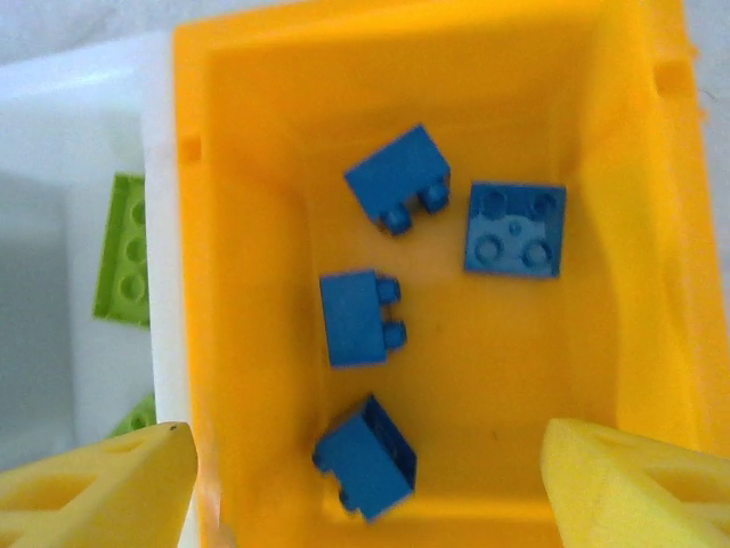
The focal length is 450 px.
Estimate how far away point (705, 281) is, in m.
0.09
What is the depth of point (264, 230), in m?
0.14
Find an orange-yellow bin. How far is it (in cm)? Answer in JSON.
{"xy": [639, 228], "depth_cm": 10.4}
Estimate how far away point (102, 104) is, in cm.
13.5
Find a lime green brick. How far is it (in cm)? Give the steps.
Position in the image: (123, 244)
Edges: (120, 174), (120, 322)
Apparent size = 322 − 174 = 148 px
True size ≈ 6.4 cm
Distance = focal length × true size / apparent size = 450 × 6.4 / 148 = 19.5 cm
